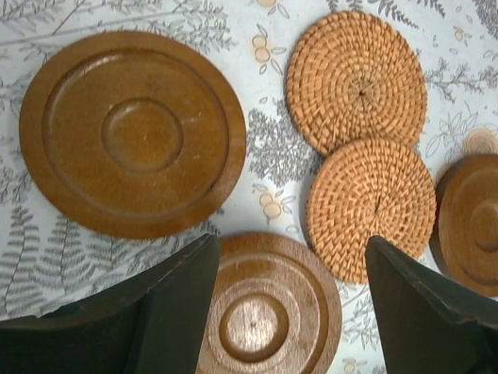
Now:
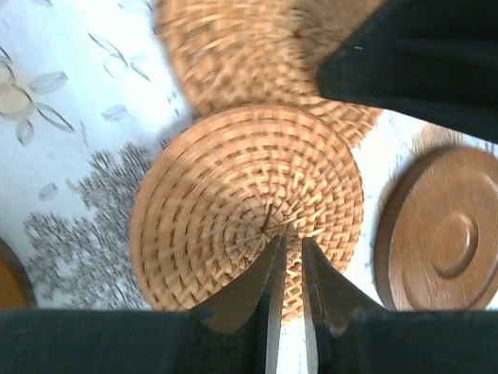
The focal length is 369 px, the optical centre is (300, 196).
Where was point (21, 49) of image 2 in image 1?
[272, 34]
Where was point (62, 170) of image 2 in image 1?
[272, 92]
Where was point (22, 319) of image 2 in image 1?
on the gripper
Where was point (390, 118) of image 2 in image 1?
[448, 124]
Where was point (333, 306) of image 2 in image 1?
on the gripper
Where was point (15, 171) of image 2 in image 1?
[253, 86]
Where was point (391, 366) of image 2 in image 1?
on the gripper
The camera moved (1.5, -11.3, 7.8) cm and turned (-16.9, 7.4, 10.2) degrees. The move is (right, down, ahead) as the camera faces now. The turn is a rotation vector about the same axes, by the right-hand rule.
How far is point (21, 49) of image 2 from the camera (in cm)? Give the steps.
Same point in image 1: (272, 34)
Lens distortion: small
Corrected for the turn = (272, 34) rotated by (16.9, -7.4, -10.2) degrees = (166, -112)
Shift in y = -112 - 49 = -161 px
Pixels from centre = -112 - 196 = -308 px
Depth = (focal length * move down - pixels from centre * move ahead) / shift = (369 * (-11.3) - (-308) * 7.8) / (-161) = (-4169.7 - (-2402.4)) / (-161) = -1767.3 / (-161) = 11.0 cm
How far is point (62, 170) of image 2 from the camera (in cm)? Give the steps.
Same point in image 1: (272, 92)
Lens distortion: small
Corrected for the turn = (272, 92) rotated by (16.9, -7.4, -10.2) degrees = (184, -31)
Shift in y = -31 - 170 = -201 px
Pixels from centre = -31 - 196 = -227 px
Depth = (focal length * move down - pixels from centre * move ahead) / shift = (369 * (-11.3) - (-227) * 7.8) / (-201) = (-4169.7 - (-1770.6)) / (-201) = -2399.1 / (-201) = 11.9 cm
